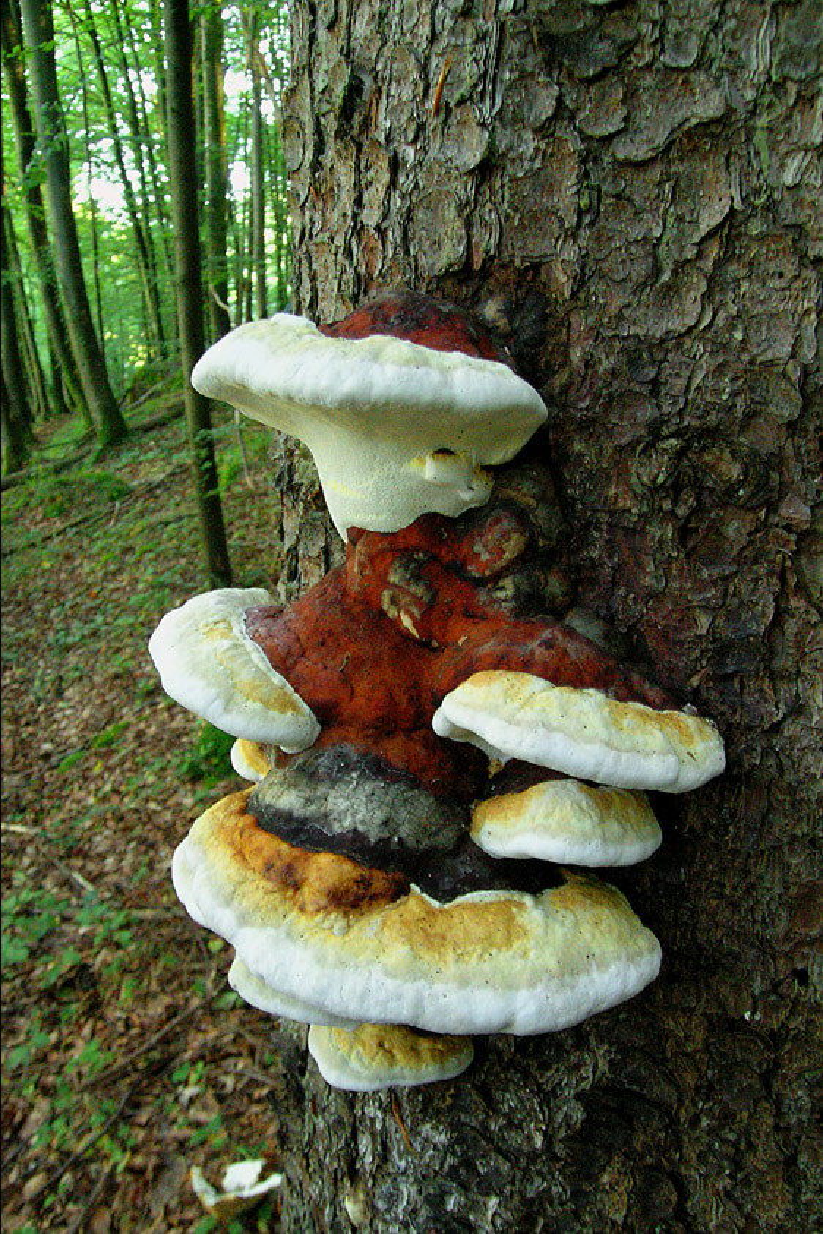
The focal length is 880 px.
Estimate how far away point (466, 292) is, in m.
0.43
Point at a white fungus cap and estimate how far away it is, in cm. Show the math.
Location: (418, 940)
Edge pixels: (176, 887), (646, 984)
Span in pixels = sqrt((646 - 176)**2 + (984 - 887)**2) = 480 px
Actual span ~ 18.5 cm
Distance = focal length * actual span / span in pixels = 880 * 18.5 / 480 = 33.9 cm
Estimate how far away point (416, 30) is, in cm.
42.7
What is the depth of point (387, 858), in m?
0.37
